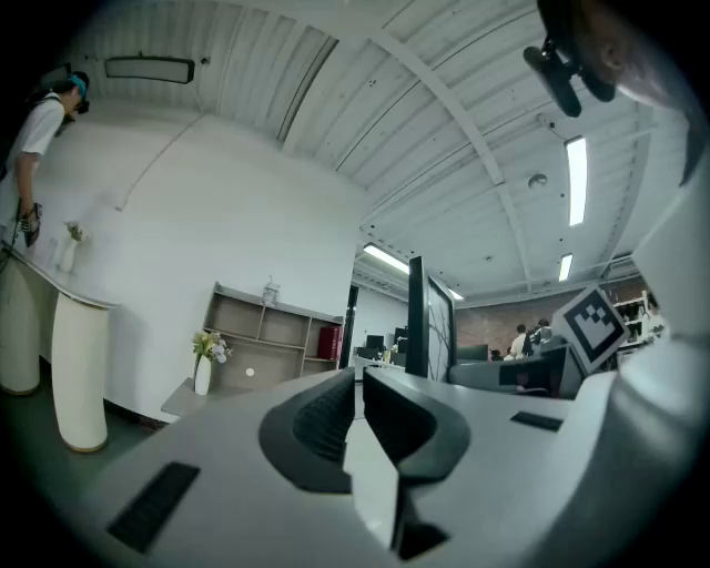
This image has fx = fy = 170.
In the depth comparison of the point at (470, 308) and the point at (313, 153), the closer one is the point at (313, 153).
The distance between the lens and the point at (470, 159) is 1.28 metres.
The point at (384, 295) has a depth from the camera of 5.05 metres.
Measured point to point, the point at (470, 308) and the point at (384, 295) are 2.87 metres apart.
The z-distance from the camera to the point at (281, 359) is 1.03 metres.
